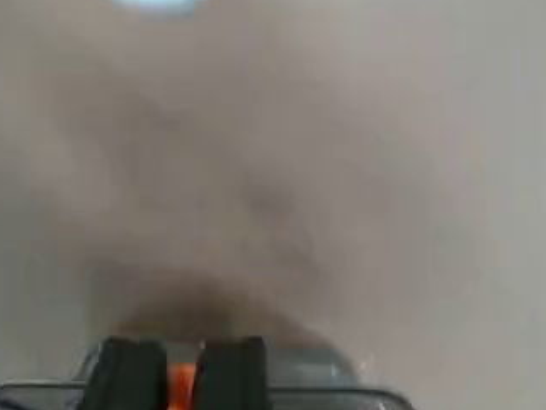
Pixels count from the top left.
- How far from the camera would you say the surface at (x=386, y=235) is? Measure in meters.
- approximately 0.290 m
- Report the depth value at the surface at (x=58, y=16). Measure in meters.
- approximately 0.245 m
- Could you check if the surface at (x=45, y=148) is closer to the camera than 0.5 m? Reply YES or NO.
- YES
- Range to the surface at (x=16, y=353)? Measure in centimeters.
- approximately 31.5 cm
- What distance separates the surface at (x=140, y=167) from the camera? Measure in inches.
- approximately 10.8 in
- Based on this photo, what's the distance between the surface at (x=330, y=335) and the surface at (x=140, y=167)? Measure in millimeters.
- approximately 119 mm
